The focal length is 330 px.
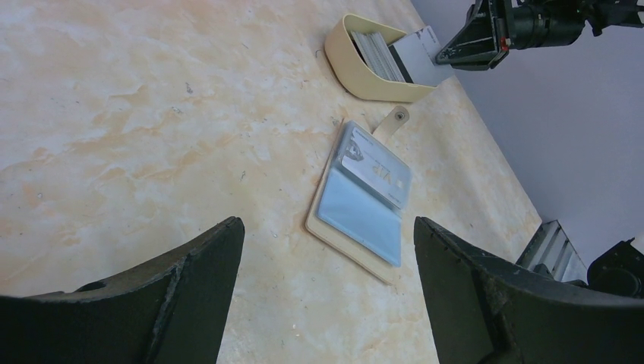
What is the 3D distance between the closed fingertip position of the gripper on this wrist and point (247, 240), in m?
0.11

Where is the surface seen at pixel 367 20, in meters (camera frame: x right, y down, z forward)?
(0.051, -0.208, 0.420)

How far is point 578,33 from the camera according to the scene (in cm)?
45.6

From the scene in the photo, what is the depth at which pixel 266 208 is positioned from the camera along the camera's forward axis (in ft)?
0.84

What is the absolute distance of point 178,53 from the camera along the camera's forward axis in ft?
0.88

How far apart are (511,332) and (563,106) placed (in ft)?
2.43

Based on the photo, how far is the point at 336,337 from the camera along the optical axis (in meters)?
0.25

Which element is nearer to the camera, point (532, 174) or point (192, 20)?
point (192, 20)

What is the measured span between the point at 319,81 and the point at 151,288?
33.3 cm

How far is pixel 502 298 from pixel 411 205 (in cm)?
31.2

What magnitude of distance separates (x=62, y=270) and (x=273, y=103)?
0.677ft

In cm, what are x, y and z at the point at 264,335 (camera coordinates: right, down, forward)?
(-4.1, 10.0, 21.3)

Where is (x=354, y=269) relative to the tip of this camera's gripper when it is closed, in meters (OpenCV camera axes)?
(0.023, 0.057, 0.136)

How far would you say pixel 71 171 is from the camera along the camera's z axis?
0.18 metres

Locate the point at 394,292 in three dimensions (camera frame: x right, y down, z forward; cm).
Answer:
(6.2, 10.2, 30.4)

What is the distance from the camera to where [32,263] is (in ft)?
0.52

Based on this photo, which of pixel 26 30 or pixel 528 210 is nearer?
pixel 26 30

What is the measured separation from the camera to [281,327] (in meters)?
0.22

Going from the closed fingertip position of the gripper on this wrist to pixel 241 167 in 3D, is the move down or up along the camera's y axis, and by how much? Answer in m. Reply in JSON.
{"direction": "up", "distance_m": 0.030}

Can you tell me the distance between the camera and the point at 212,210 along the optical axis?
0.749 ft

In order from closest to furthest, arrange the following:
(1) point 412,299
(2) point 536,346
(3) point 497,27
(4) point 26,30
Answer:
(2) point 536,346 → (4) point 26,30 → (1) point 412,299 → (3) point 497,27

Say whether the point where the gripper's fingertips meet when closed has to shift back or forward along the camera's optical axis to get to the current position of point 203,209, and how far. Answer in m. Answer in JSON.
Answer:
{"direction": "forward", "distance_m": 0.076}

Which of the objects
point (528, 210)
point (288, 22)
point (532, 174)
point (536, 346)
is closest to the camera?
point (536, 346)

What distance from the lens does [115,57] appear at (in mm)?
232

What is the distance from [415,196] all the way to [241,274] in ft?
0.80

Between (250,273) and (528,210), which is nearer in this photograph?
(250,273)

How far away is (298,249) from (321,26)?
312 millimetres
